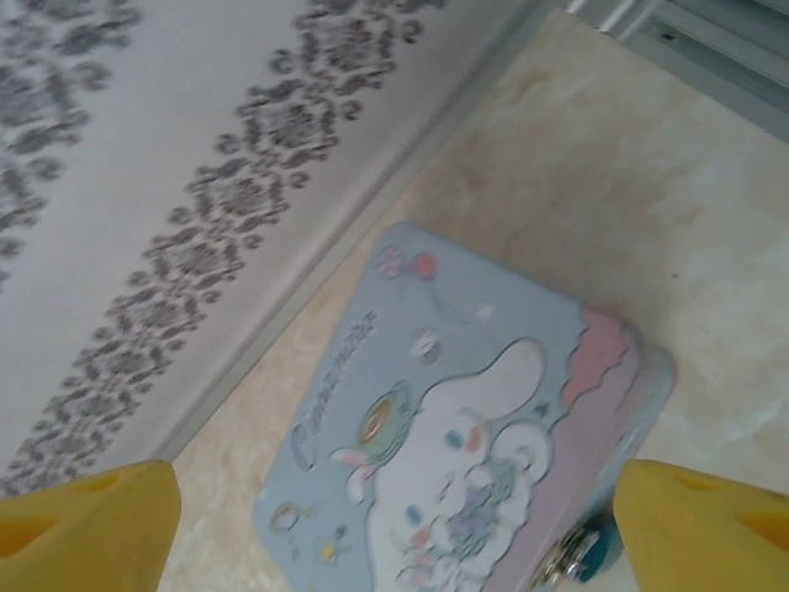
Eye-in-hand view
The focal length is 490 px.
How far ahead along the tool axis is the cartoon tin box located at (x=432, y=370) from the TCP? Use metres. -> About 0.097 metres
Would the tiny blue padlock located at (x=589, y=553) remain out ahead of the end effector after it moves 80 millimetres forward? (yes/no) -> No
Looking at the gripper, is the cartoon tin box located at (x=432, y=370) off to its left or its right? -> Right
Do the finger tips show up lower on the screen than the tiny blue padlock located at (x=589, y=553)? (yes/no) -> No
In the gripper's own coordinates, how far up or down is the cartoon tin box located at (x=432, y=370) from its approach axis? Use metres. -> Down 0.039 metres
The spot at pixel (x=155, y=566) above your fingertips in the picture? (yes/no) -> No
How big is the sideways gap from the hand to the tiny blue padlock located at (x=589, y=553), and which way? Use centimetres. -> Right 7.8 centimetres
